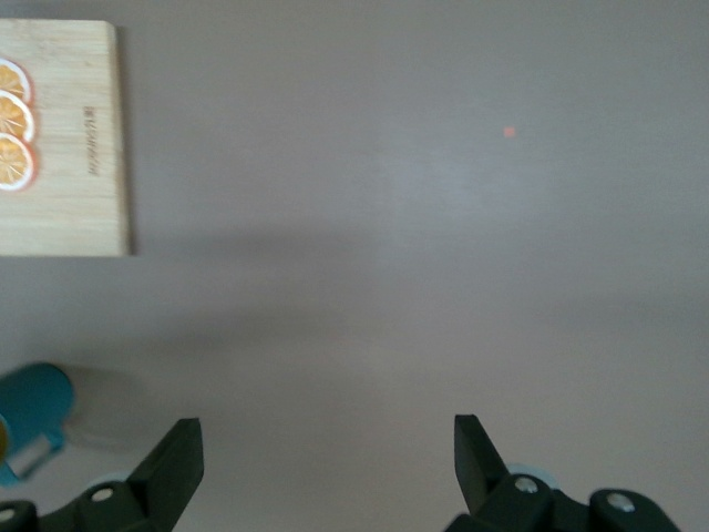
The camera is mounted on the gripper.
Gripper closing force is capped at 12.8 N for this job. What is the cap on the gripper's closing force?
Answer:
12.8 N
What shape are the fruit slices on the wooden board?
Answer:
Round
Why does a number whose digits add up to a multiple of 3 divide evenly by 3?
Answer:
Every power of ten leaves a remainder of 1 when divided by 3, so the number and its digit sum leave the same remainder.
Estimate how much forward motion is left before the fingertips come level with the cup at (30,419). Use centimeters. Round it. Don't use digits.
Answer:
Twenty-five centimetres.
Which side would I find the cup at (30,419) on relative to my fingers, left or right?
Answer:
Left.
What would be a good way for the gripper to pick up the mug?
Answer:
Grip it gently by the handle
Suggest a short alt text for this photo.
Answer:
Gripper above a board and blue mug
